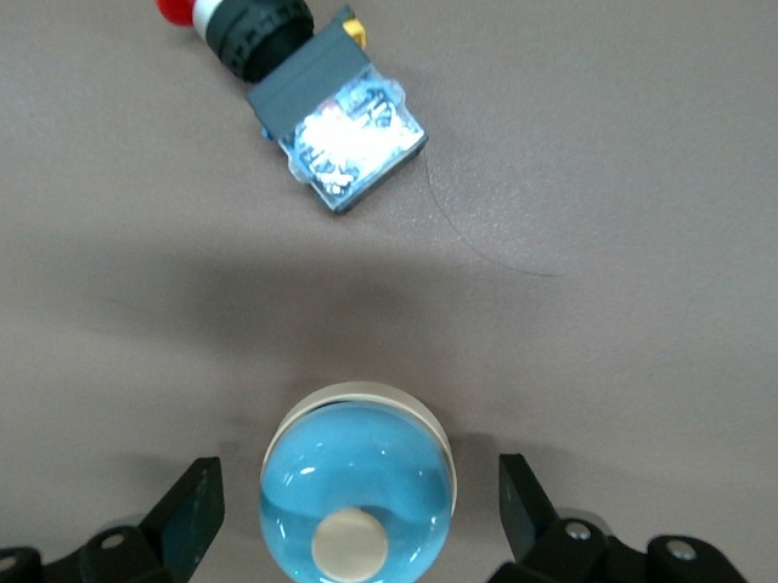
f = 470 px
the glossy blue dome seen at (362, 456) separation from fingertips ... 4.0 centimeters
